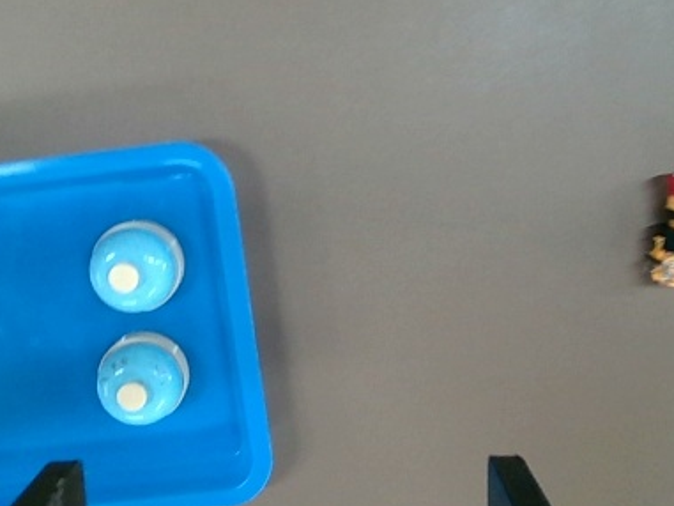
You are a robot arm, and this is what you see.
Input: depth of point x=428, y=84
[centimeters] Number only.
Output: 47.2
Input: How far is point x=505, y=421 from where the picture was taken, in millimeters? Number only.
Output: 524
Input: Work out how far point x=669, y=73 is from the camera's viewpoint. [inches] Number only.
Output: 18.6
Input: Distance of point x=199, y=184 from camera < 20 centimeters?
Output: no
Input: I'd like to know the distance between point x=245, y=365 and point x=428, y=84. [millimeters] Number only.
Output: 233
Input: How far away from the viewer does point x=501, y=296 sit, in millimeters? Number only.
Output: 504
